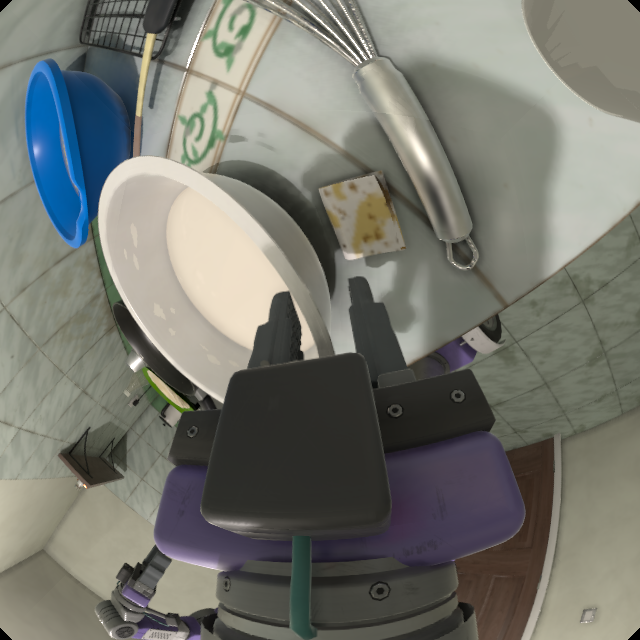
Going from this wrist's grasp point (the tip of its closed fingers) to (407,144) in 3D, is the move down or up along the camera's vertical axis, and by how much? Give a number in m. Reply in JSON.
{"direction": "up", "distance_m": 0.073}

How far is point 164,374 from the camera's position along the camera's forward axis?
0.514 meters

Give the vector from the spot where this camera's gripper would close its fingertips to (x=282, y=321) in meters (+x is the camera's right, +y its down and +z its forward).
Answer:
(-0.020, 0.010, -0.030)

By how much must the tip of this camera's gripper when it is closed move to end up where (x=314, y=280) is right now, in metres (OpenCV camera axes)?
(-0.005, -0.012, -0.016)

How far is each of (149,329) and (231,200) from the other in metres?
0.220

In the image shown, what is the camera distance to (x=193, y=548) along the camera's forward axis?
1.66 inches

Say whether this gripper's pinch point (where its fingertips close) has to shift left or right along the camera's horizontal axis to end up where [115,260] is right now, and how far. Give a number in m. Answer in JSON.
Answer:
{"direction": "left", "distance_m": 0.190}

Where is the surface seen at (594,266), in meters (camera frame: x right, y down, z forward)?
(1.121, -0.218, 0.663)

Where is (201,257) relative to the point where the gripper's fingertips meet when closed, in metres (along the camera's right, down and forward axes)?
(-0.107, -0.046, 0.059)

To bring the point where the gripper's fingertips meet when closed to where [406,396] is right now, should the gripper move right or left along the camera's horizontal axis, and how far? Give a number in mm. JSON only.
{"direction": "right", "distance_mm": 21}

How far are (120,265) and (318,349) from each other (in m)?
0.210

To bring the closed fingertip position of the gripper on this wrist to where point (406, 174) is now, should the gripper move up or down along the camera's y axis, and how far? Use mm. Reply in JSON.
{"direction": "up", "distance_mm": 76}

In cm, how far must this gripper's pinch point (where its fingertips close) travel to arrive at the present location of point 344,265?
5.4

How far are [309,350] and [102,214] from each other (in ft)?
0.681

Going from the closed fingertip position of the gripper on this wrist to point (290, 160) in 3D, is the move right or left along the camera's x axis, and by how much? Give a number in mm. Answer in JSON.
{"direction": "left", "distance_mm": 22}

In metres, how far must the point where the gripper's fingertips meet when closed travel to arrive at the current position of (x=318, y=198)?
0.075

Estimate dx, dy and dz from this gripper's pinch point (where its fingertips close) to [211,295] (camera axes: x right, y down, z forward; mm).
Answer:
(-108, -14, 89)

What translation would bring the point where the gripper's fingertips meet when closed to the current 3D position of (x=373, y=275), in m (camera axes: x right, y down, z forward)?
(0.037, -0.023, 0.035)

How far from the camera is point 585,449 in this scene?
1.020 meters

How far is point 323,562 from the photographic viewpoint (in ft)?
0.126
